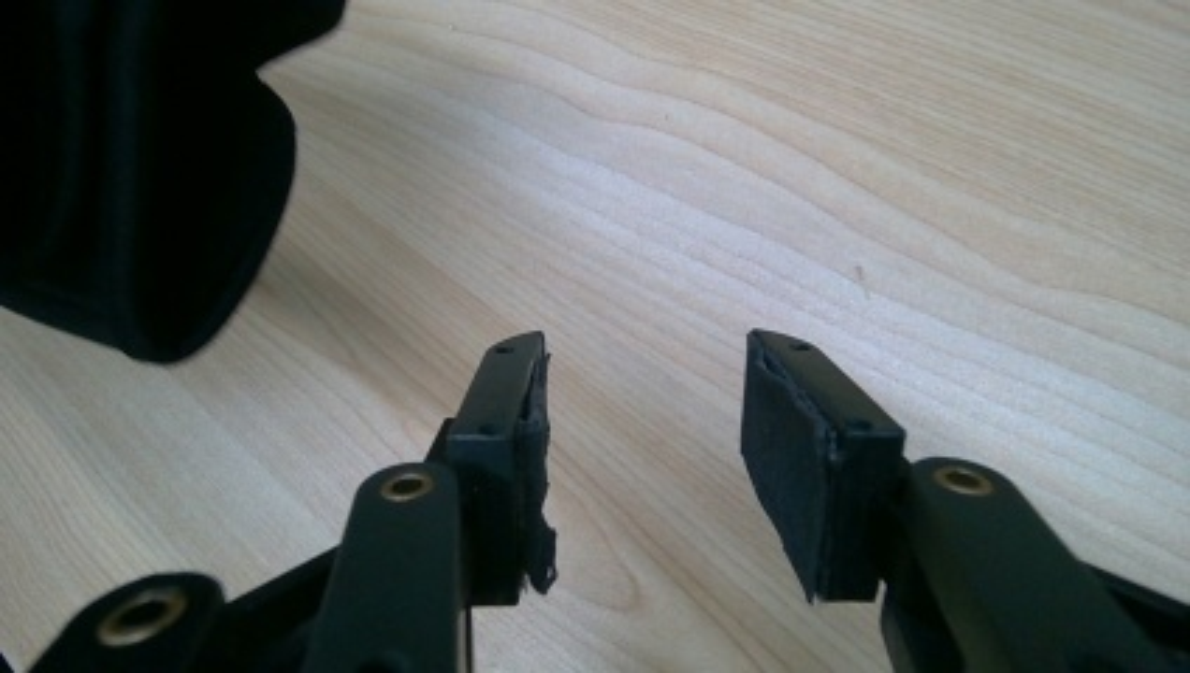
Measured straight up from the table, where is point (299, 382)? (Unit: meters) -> approximately 0.000 meters
